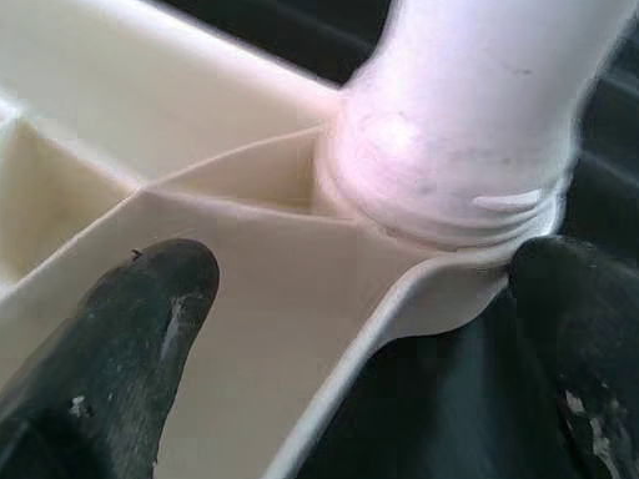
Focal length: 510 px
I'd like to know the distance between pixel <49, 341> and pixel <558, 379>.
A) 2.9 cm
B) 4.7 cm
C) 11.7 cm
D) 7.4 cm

D) 7.4 cm

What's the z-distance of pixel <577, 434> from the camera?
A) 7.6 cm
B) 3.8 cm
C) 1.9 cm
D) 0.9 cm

A) 7.6 cm

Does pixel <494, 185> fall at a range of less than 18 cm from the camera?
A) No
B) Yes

B) Yes

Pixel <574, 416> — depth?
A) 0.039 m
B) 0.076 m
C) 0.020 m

B) 0.076 m

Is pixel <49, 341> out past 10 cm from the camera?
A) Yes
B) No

B) No

